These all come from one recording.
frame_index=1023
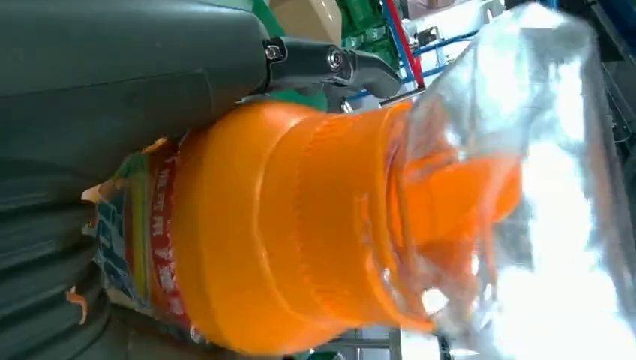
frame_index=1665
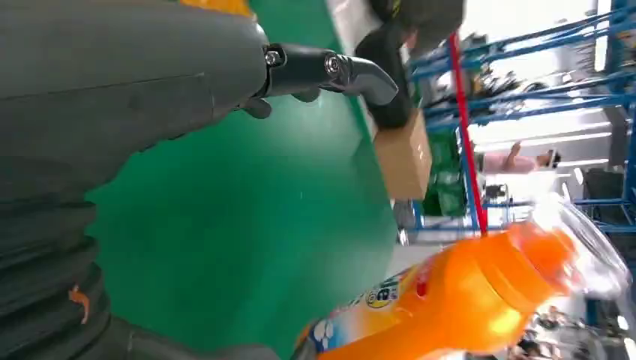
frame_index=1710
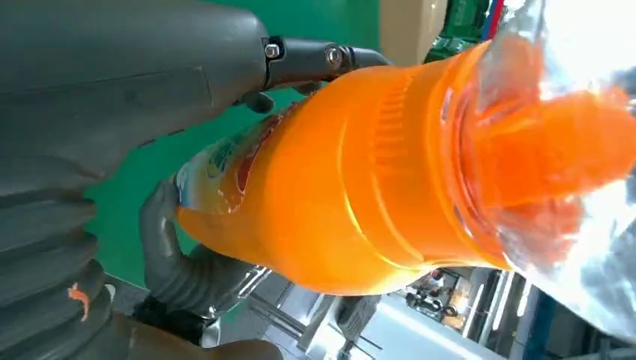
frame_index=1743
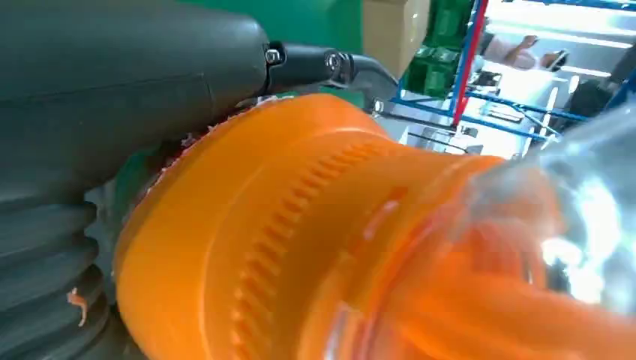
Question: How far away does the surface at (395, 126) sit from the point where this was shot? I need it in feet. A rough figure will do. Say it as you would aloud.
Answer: Six feet

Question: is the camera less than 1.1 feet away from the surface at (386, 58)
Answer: No

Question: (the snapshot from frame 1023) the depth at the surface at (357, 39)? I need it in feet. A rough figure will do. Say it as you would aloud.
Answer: Nine feet

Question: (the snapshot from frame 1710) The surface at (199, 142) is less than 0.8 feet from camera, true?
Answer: No

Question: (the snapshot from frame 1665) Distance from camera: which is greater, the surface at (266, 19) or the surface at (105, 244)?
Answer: The surface at (266, 19)

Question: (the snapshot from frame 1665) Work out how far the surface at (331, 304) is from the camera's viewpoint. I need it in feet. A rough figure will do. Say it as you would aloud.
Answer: Two feet

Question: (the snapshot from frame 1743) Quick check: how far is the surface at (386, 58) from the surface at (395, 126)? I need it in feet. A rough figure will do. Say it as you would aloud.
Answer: Three feet

